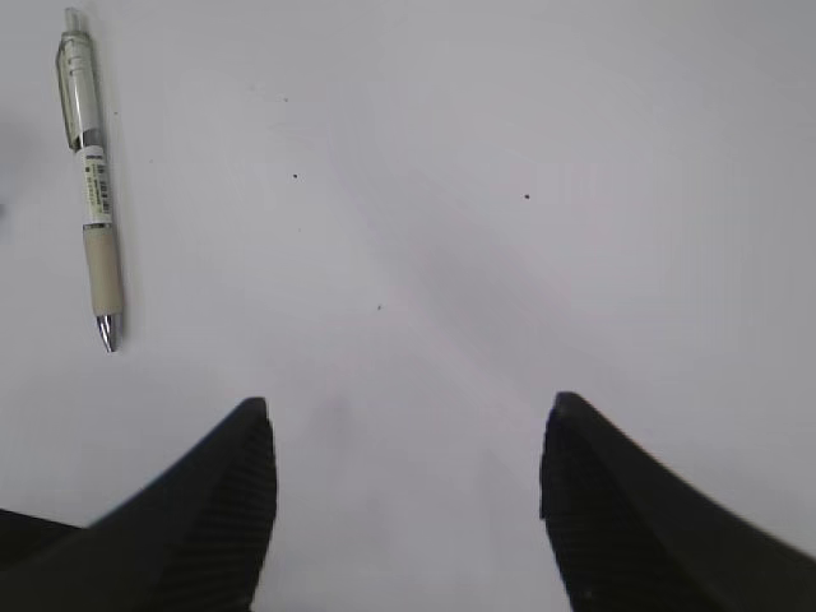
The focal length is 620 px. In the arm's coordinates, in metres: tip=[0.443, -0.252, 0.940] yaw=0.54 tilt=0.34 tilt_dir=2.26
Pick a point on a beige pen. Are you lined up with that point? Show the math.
Beige pen: at (74, 56)
Where the gripper would land: (416, 308)
Offset right in the picture ~ -0.146 m
Offset up in the picture ~ 0.108 m
Picture right, in the arm's axes = (cos(yaw), sin(yaw)) = (cos(0.54), sin(0.54)) = (0.858, 0.514)
Picture up, in the arm's axes = (-sin(yaw), cos(yaw)) = (-0.514, 0.858)
Move = offset right * picture right + offset up * picture up = -0.146 * (0.858, 0.514) + 0.108 * (-0.514, 0.858) = (-0.181, 0.018) m
New position = tip + move = (0.443, -0.252) + (-0.181, 0.018) = (0.262, -0.234) m
Distance to move = sqrt((-0.181)**2 + 0.018**2) = 0.182 m
Lined up (within 0.02 m)? 0.182 >= 0.02, so no
